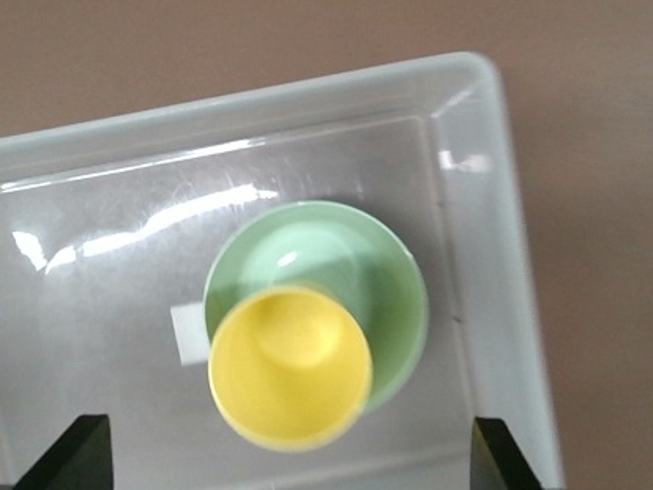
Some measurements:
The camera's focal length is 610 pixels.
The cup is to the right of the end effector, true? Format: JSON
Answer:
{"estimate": false}
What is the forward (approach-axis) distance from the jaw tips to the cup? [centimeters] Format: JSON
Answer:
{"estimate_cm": 18.6}
